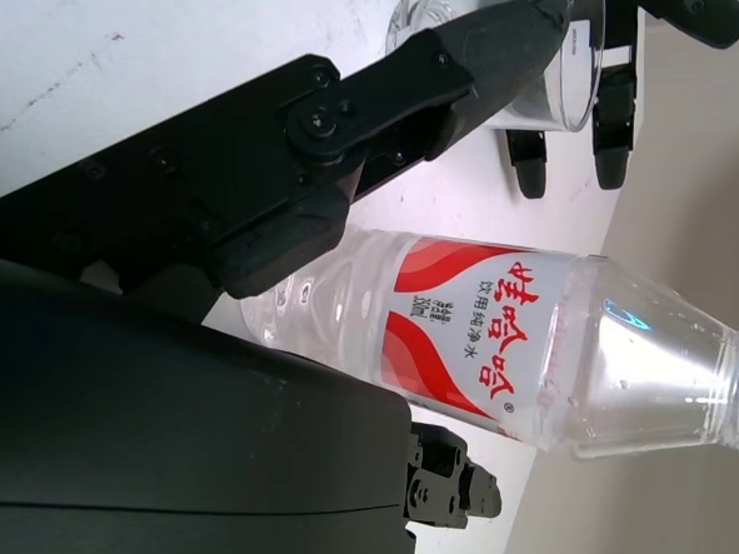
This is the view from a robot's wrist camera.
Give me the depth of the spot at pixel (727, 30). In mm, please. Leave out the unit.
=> 200
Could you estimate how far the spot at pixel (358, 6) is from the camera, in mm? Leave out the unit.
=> 202
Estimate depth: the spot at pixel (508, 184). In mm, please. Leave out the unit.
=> 367
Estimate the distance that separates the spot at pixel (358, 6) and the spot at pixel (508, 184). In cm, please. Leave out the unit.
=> 20.2
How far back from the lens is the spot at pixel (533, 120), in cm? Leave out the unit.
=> 20.9
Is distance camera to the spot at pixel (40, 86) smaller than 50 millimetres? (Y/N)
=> N
